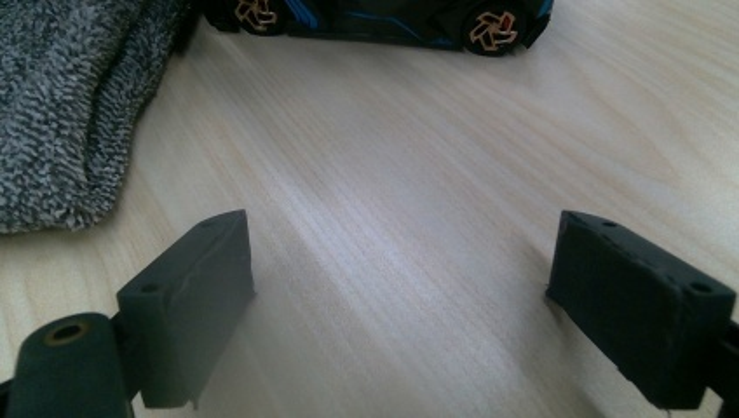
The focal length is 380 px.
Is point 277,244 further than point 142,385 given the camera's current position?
Yes

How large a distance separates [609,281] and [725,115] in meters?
0.113

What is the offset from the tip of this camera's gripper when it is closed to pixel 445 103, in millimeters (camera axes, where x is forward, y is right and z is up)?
(22, 18, 44)

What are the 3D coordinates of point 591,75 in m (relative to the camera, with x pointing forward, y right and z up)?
(0.141, 0.083, 0.050)

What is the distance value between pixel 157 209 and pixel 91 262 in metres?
0.022

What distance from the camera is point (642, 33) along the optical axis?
0.498 ft

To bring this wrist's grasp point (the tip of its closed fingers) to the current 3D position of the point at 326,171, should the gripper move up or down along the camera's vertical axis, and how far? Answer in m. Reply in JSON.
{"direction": "up", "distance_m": 0.018}

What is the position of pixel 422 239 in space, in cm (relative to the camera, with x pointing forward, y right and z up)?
(11.0, 1.6, -0.9)

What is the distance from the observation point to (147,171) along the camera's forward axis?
0.121m

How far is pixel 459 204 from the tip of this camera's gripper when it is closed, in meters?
0.020

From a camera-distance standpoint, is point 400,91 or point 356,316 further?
point 400,91

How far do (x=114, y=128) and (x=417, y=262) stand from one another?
102mm

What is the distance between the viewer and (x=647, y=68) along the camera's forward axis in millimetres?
142

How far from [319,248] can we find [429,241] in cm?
3.2

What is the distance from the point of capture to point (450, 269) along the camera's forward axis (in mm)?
105

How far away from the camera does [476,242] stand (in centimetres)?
10.9

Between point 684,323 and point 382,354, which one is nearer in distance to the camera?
point 684,323

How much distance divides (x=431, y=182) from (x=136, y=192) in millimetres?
92

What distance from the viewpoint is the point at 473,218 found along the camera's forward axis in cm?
11.3

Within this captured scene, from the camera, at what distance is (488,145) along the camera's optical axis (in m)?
0.126

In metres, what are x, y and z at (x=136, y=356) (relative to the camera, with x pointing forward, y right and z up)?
(0.060, -0.037, -0.023)

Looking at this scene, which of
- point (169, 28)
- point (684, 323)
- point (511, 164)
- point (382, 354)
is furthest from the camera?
point (169, 28)

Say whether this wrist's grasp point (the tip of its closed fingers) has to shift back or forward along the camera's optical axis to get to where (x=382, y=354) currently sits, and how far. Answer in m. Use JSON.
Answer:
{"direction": "back", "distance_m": 0.018}

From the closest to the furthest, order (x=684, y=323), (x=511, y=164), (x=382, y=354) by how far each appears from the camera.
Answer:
(x=684, y=323) < (x=382, y=354) < (x=511, y=164)

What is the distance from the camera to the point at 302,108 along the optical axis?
13.4 cm

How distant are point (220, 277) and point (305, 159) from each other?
0.190 ft

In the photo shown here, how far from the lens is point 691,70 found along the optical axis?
14.1 cm
